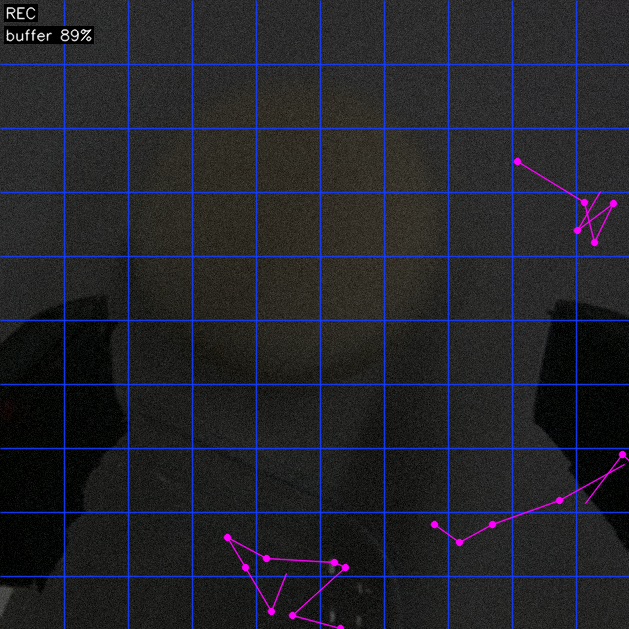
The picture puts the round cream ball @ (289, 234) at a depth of 113 mm.
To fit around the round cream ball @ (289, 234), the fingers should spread 64 mm.
